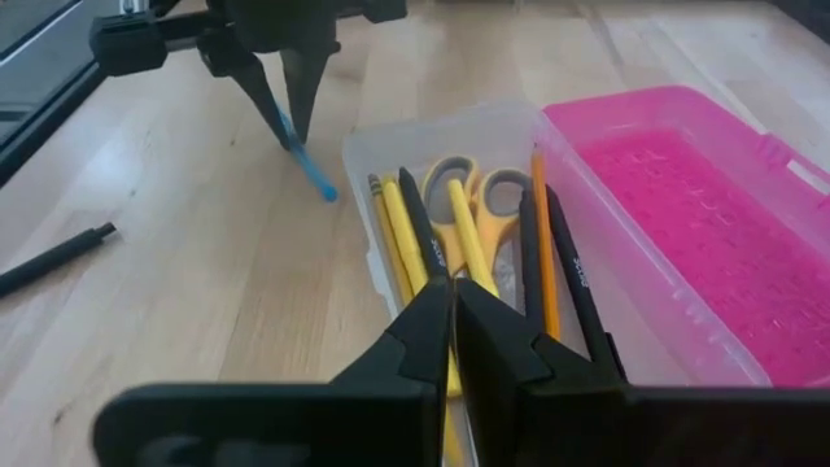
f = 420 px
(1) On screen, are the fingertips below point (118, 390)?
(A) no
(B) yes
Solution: (A) no
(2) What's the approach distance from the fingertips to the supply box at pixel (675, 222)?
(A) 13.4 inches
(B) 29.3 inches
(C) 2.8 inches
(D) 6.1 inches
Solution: (D) 6.1 inches
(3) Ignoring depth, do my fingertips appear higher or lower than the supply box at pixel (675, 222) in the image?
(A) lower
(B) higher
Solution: (A) lower
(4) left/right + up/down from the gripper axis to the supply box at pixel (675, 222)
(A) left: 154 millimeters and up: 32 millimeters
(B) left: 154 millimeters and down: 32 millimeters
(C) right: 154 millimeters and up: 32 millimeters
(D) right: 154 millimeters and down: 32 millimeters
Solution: (D) right: 154 millimeters and down: 32 millimeters
